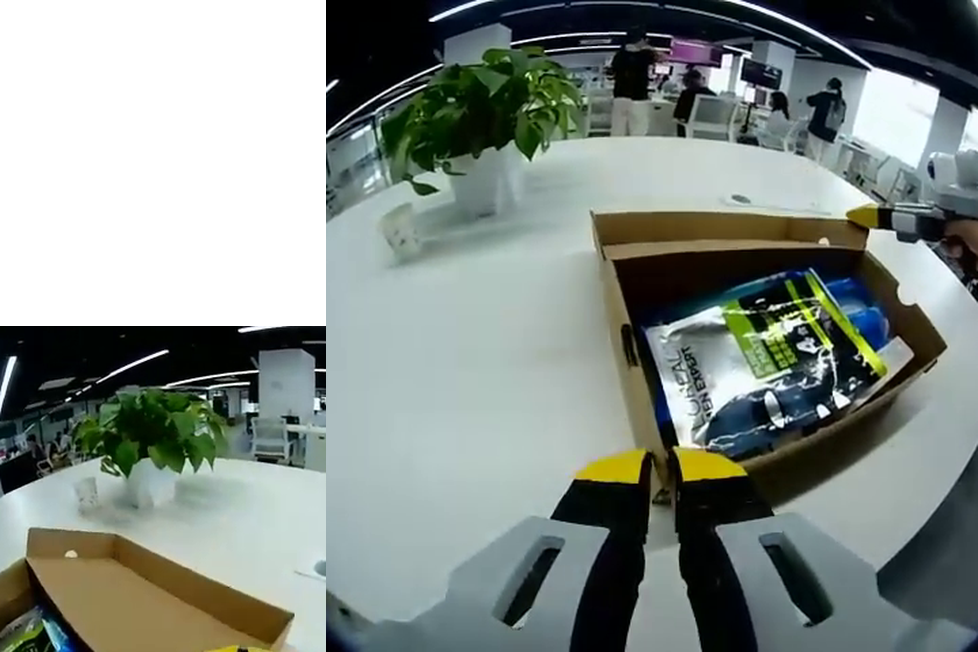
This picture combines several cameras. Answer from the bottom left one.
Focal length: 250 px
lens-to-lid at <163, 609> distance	0.24 m
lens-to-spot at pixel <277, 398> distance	4.65 m
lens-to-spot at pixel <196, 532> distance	0.47 m
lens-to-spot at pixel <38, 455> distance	5.15 m
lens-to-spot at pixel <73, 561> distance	0.33 m
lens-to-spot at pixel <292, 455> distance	2.97 m
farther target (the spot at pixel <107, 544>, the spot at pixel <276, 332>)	the spot at pixel <276, 332>
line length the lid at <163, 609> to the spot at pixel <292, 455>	3.28 m
